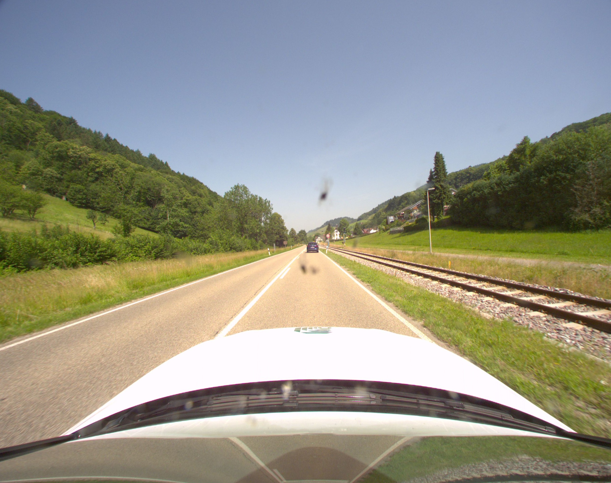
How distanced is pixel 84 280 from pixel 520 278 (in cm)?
1616

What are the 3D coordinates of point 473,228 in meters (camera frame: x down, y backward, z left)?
(-2.17, -43.52, -31.10)

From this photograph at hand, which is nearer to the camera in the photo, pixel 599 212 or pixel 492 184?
pixel 599 212

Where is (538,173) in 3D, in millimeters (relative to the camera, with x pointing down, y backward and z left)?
(-8922, -30981, -30925)

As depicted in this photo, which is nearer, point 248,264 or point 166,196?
point 248,264

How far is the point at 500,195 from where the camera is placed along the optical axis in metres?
36.5

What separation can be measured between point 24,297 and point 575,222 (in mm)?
41857

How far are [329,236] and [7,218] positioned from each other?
232ft

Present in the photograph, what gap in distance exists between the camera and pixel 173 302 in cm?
623

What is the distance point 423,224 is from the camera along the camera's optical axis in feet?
203

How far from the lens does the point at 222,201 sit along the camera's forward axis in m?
59.1

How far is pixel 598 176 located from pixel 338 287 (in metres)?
35.8

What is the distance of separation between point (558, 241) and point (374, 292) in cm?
2975

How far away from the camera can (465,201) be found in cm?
4407

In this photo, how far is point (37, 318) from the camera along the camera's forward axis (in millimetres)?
5159

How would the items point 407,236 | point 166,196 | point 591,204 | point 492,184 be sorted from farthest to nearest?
point 407,236, point 166,196, point 492,184, point 591,204

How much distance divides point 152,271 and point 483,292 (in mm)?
11839

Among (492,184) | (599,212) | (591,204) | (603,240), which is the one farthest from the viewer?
(492,184)

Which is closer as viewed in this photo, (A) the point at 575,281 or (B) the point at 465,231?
(A) the point at 575,281

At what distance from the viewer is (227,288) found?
8199 mm

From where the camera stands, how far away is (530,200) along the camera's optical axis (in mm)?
31997

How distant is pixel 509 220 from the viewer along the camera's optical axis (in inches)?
1378

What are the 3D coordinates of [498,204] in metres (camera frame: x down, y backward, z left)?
(-5.86, -37.63, -31.06)
